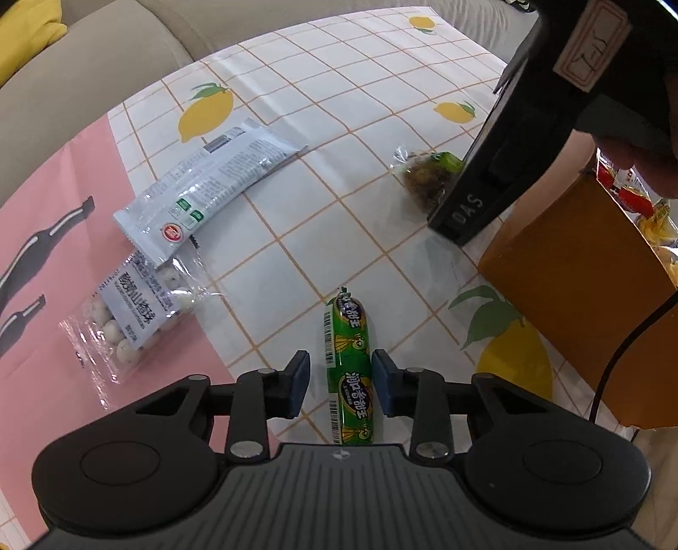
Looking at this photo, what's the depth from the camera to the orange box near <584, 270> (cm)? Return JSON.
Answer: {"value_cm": 13}
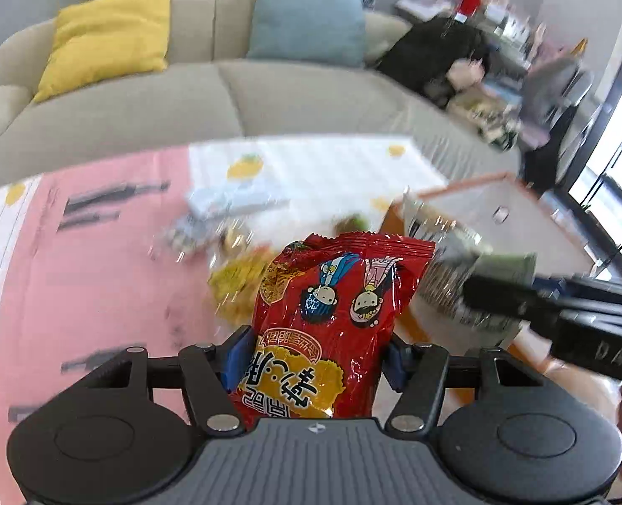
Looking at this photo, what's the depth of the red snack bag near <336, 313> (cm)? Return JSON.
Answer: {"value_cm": 12}
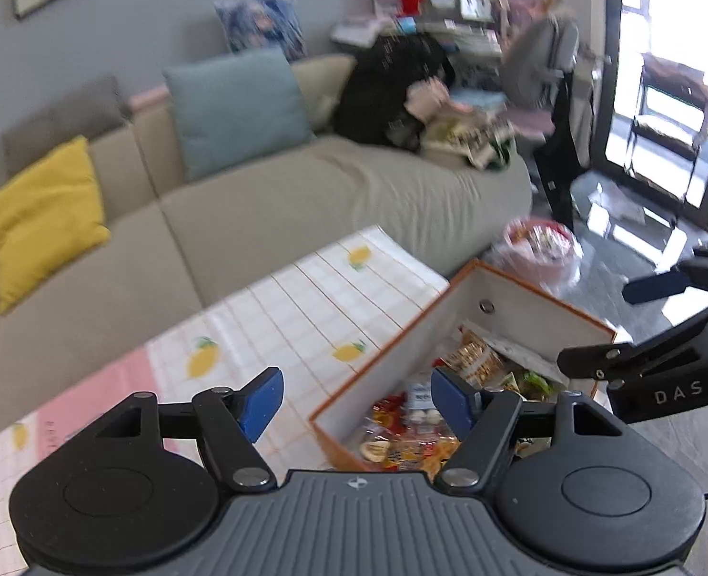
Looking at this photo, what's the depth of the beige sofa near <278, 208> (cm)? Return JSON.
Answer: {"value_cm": 80}
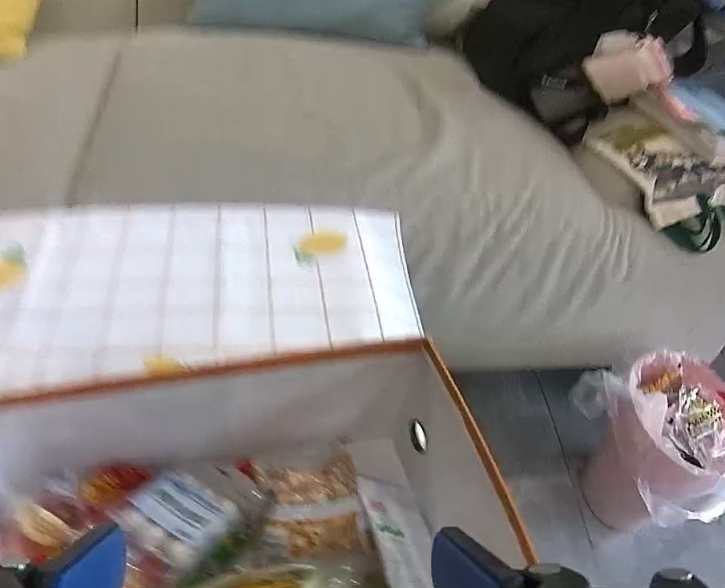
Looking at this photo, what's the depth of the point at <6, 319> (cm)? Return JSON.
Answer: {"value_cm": 47}
